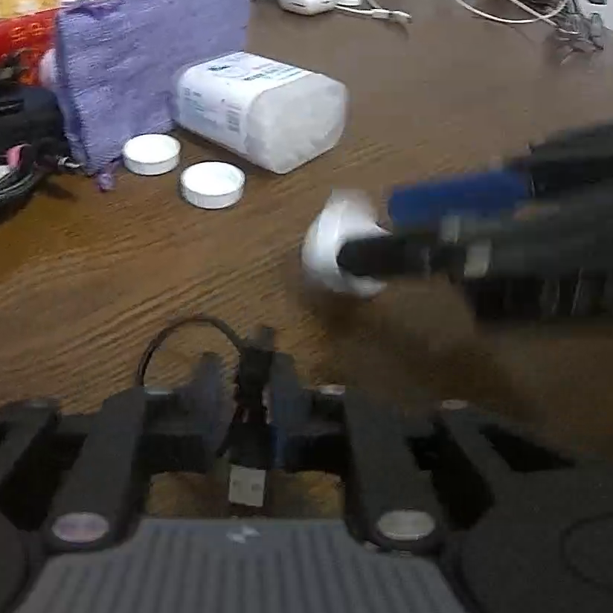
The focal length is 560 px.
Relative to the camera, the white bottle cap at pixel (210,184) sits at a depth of 11 in.
